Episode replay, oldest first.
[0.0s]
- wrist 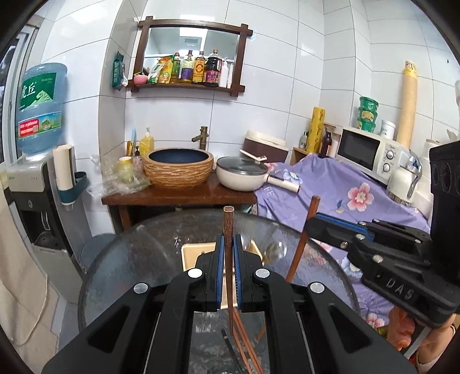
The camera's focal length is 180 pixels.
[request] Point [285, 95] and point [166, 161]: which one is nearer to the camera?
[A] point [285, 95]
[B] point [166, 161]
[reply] B
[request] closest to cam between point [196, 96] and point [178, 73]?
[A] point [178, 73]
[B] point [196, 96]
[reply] A
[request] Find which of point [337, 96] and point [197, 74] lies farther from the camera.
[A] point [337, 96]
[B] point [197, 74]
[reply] A
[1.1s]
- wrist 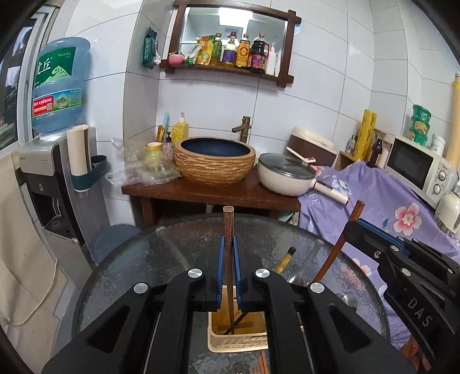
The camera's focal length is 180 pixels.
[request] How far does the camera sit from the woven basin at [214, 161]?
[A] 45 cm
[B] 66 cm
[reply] B
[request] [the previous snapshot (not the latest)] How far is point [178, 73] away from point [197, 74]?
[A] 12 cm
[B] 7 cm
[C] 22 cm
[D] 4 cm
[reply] A
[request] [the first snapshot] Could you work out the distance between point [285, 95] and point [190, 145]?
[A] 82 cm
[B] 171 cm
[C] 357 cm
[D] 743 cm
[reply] A
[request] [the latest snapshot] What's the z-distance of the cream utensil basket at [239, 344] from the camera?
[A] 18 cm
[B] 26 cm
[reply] A
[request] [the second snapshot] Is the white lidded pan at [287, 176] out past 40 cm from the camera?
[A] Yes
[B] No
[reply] A
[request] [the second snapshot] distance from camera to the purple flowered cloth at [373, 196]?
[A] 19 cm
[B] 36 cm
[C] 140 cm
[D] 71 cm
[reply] D
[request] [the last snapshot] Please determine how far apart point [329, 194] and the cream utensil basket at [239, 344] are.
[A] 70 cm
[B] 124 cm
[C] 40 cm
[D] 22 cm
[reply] A
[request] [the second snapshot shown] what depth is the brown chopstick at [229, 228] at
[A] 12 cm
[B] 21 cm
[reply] A
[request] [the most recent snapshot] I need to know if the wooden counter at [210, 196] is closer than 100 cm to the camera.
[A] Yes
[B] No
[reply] A
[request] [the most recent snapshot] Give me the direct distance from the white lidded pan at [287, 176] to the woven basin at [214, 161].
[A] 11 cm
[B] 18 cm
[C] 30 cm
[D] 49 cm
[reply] C
